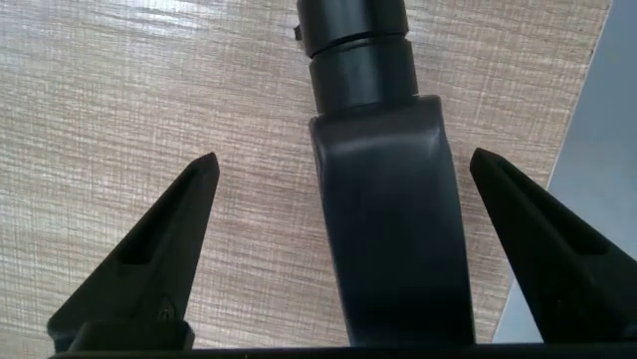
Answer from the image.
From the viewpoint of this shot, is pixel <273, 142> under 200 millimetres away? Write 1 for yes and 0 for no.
1
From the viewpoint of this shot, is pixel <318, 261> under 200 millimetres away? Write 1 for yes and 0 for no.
1
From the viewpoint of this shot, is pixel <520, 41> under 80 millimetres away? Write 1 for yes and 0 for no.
0
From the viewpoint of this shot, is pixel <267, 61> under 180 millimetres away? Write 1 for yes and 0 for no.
1
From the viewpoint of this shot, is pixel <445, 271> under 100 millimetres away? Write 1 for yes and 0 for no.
1
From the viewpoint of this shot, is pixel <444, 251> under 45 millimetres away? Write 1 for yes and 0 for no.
0
